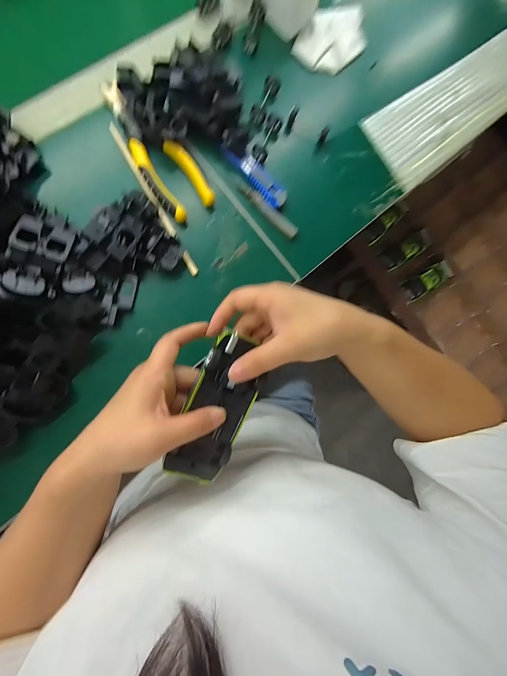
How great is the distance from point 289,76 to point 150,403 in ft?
1.509

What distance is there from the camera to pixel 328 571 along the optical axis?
7.48 inches

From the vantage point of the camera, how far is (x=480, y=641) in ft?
0.482

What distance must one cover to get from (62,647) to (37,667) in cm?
1.5

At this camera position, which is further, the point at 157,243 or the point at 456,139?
the point at 456,139

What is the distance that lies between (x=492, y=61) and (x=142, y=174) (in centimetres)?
52.7

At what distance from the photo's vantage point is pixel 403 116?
0.383 metres

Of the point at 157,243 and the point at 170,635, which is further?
the point at 157,243

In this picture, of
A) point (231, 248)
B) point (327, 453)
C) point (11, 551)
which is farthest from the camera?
point (327, 453)

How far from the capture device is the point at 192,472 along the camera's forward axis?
0.244m

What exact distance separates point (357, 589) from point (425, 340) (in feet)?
1.762

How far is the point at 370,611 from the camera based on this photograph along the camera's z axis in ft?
0.548

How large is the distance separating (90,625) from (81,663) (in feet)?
0.065

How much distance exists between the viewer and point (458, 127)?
0.395 m

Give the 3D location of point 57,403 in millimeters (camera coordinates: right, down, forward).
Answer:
(-198, 66, 288)

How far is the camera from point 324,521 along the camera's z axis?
8.73 inches

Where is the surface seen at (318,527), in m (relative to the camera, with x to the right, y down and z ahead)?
(0.050, 0.146, 0.219)

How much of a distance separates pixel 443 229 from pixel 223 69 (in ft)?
1.965

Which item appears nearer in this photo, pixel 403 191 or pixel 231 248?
pixel 231 248

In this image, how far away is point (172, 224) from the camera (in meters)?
0.325

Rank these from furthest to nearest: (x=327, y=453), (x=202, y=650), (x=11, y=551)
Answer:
(x=327, y=453), (x=11, y=551), (x=202, y=650)

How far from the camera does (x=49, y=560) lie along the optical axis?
227 millimetres

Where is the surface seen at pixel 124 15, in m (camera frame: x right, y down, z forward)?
(-0.273, -0.678, 0.599)
